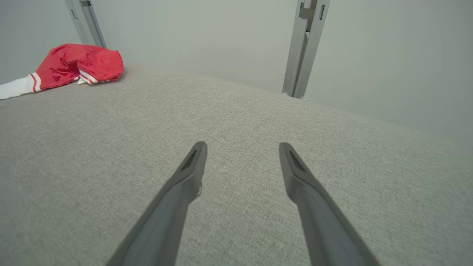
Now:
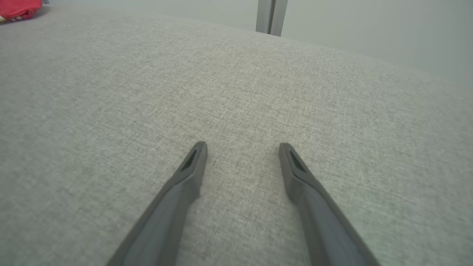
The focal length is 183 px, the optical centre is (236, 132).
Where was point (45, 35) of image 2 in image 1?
[136, 102]
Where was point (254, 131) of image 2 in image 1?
hidden
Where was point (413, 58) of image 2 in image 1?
[432, 115]
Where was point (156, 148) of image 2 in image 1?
[245, 211]
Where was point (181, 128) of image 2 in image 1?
[259, 196]
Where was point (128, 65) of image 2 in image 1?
[208, 137]
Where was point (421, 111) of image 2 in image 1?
[433, 187]
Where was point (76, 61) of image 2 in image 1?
[169, 131]
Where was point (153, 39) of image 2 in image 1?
[219, 112]
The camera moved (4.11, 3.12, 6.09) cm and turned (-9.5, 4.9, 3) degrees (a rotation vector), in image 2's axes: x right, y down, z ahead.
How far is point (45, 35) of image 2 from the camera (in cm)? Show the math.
In image 1: (136, 102)
Lens distortion: too large to triangulate
Depth ≈ 20.6 cm
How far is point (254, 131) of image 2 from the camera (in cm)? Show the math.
In image 1: hidden, so can't triangulate
Depth ≈ 11.2 cm
